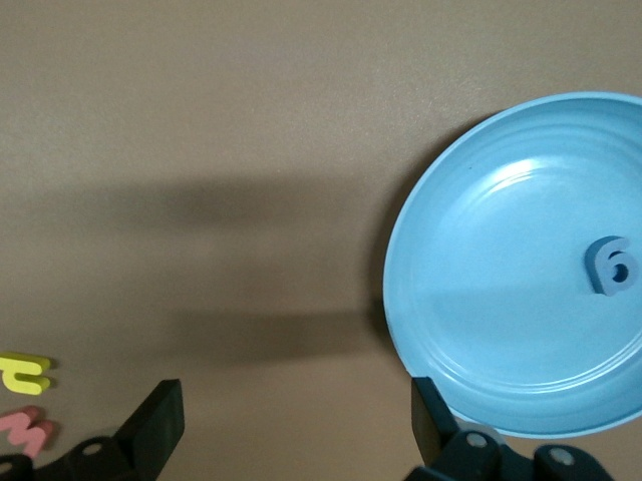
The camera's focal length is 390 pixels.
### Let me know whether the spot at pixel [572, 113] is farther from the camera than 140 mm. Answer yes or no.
yes

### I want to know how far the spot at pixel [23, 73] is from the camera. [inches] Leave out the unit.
8.4

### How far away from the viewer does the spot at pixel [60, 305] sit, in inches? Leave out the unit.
9.6

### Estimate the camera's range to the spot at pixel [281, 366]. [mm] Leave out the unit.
250

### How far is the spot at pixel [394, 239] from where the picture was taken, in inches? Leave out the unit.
8.1

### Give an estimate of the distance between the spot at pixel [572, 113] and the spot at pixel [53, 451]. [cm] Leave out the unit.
38.6

